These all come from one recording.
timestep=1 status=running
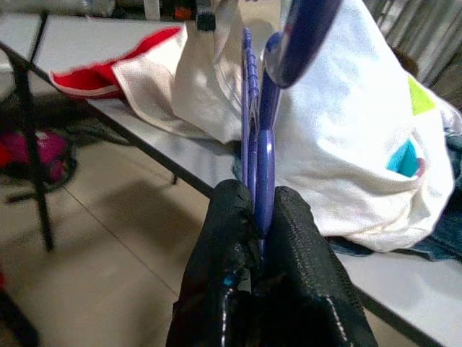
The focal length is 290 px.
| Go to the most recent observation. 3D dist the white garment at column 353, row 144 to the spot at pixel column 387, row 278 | 13 centimeters |
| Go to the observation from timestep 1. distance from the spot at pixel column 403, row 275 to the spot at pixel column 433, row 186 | 9 centimeters |
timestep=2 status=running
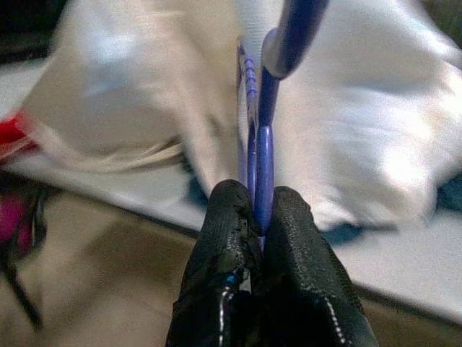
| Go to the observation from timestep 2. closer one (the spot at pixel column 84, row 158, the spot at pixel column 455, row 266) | The spot at pixel column 455, row 266 |
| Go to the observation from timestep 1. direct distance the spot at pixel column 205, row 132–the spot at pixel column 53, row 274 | 81 centimeters |
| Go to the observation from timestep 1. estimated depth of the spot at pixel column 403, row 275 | 27 centimeters |
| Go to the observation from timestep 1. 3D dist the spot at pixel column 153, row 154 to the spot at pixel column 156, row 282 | 69 centimeters |
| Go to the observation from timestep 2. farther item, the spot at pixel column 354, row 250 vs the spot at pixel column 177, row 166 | The spot at pixel column 177, row 166 |
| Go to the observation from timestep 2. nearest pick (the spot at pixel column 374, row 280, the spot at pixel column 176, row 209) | The spot at pixel column 374, row 280 |
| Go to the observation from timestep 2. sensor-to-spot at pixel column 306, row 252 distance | 6 centimeters |
